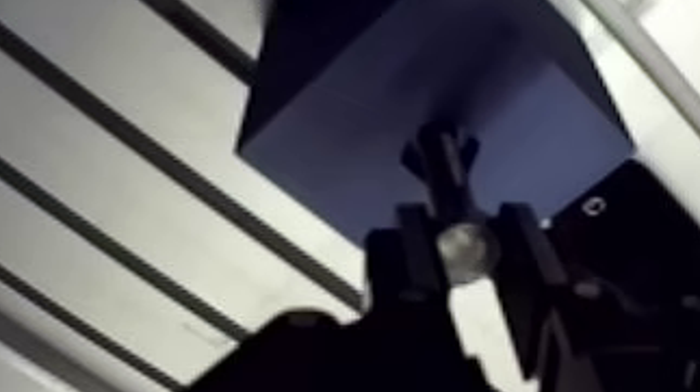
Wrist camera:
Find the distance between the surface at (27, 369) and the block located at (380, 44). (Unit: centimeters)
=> 25.4 cm
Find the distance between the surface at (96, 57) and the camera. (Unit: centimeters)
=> 27.3 cm
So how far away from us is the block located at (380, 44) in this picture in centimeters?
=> 19.2 cm
